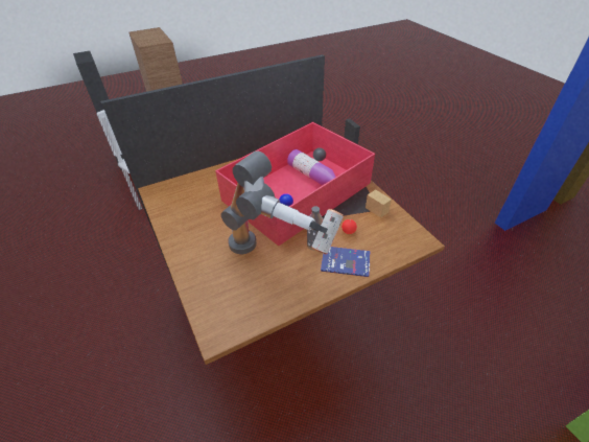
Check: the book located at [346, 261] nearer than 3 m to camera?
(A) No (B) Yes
B
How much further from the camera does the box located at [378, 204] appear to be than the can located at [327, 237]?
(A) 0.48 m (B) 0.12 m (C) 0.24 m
A
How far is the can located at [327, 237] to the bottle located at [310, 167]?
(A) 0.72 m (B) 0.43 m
A
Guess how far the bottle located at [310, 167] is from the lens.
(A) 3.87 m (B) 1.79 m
B
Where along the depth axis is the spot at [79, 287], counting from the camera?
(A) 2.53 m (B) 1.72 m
A
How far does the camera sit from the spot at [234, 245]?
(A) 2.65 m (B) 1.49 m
B
